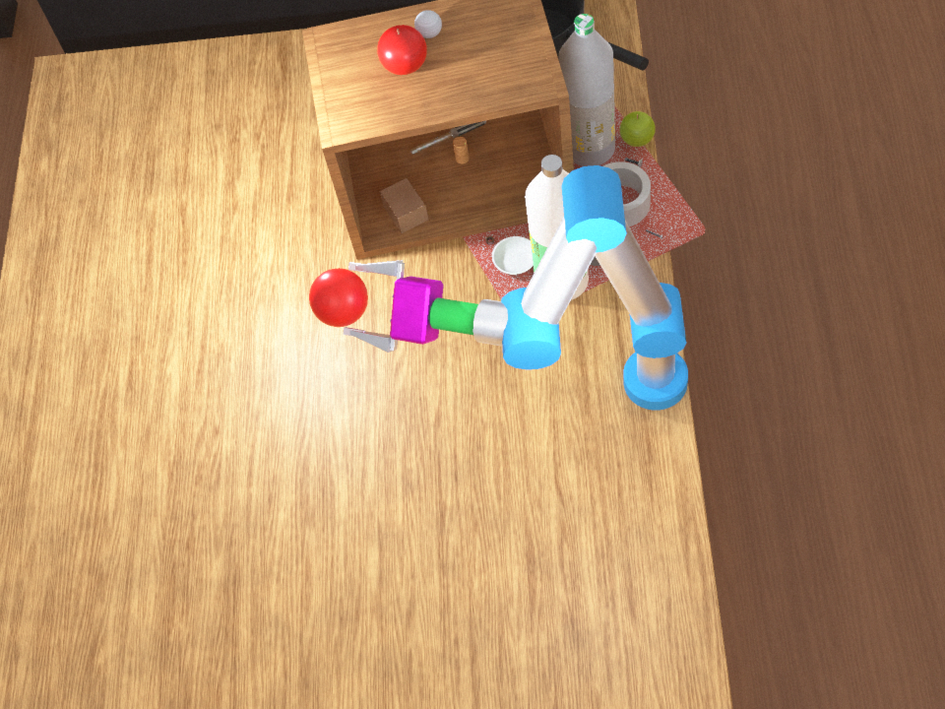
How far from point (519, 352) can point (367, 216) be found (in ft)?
2.157

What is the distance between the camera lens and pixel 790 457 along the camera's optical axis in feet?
9.205

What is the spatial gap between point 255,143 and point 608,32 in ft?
2.226

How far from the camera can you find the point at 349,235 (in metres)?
2.287

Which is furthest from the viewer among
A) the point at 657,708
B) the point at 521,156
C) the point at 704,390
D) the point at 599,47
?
the point at 704,390

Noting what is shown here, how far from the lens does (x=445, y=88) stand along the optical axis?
83.62 inches

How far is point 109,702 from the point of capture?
2.005 meters

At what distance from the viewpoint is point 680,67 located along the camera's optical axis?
10.979 feet

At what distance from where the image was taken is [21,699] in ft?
6.630

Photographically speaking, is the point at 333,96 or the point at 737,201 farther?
the point at 737,201

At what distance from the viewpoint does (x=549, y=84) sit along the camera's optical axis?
210.6 cm

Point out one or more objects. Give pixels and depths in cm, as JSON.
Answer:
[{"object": "cylinder", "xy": [461, 150], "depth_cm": 237.3}, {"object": "box", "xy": [404, 205], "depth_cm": 232.0}]

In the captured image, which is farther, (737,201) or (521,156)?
(737,201)

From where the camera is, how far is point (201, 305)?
92.00 inches

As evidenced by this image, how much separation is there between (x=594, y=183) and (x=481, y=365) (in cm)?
54.9

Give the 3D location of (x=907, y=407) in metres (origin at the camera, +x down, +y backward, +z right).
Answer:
(0.108, -2.835, 0.890)

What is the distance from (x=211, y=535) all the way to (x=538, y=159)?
84.8cm

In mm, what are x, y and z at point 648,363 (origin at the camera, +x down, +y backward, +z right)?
(14, -2069, 263)
